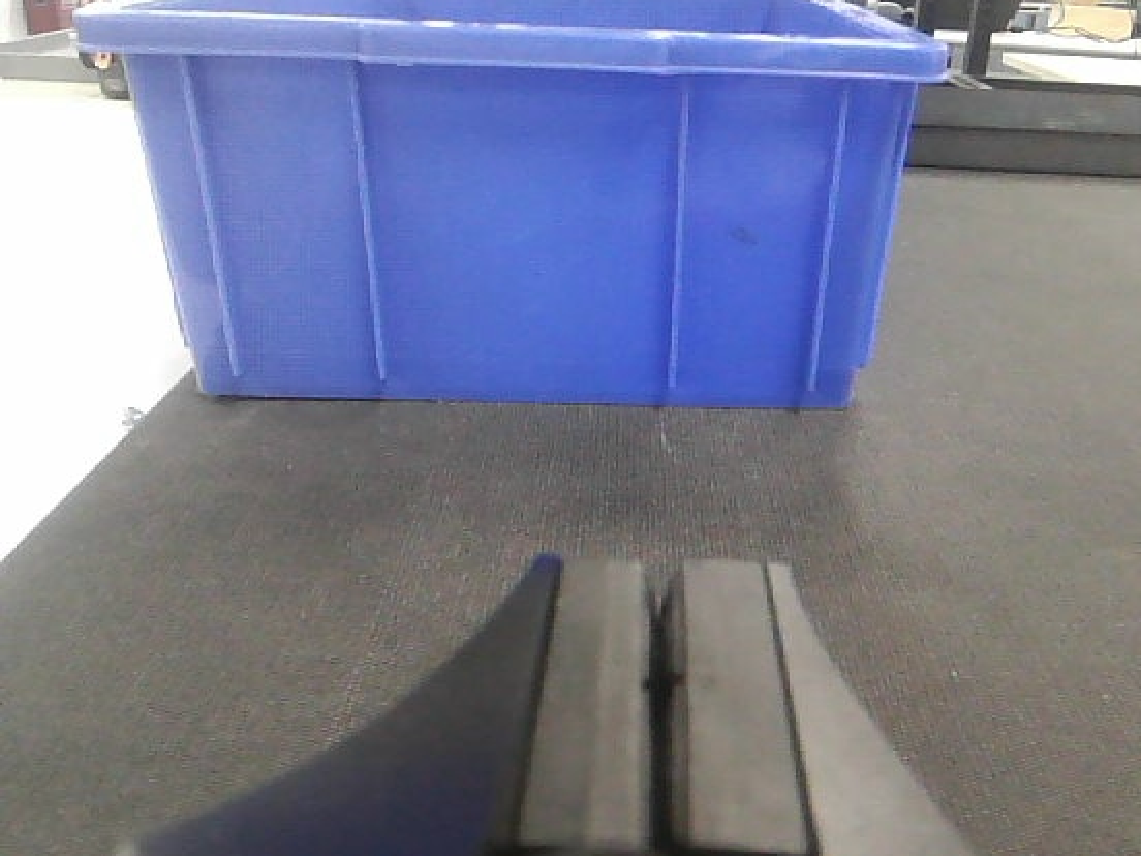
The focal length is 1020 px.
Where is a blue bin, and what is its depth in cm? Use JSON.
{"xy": [439, 182], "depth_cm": 43.3}
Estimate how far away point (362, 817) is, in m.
0.069
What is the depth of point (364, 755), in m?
0.077
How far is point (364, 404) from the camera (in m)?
0.482
